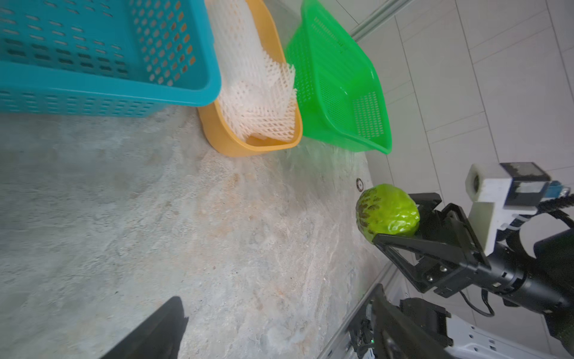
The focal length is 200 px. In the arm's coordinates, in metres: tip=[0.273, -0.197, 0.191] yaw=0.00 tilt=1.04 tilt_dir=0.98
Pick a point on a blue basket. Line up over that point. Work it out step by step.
Blue basket: pixel (98, 57)
Spot straight below the gripper: (166, 280)
Gap right in the picture ≈ -0.104 m
Gap up in the picture ≈ 0.209 m
Picture right, in the arm's axes = (cos(yaw), sin(yaw)) = (cos(0.00), sin(0.00)) = (1.000, 0.000)
Picture up, in the arm's axes = (-sin(yaw), cos(yaw)) = (0.000, 1.000)
Move = gap right · picture right + gap up · picture up = -0.104 · (1.000, 0.000) + 0.209 · (0.000, 1.000) = (-0.104, 0.209) m
New position = tip + move = (0.273, -0.197) + (-0.104, 0.209) = (0.169, 0.012) m
Length of the move = √((-0.104)² + 0.209²) = 0.233 m
Already lined up (within 0.02 m)? 0.233 ≥ 0.02, so no
